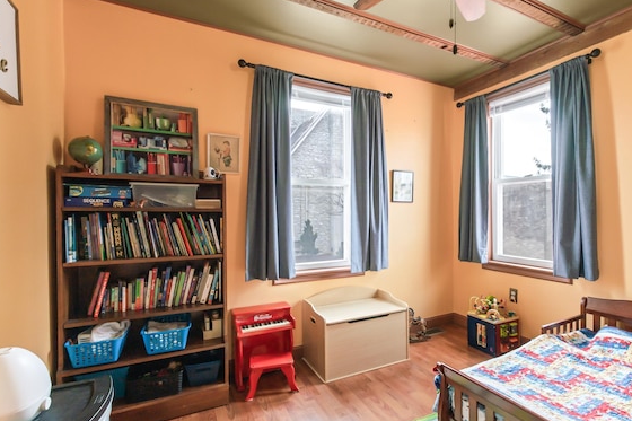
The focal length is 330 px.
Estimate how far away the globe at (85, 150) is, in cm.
198.8
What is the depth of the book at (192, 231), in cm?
229.3
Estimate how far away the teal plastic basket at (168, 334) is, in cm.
213.3
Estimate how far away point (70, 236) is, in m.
1.916
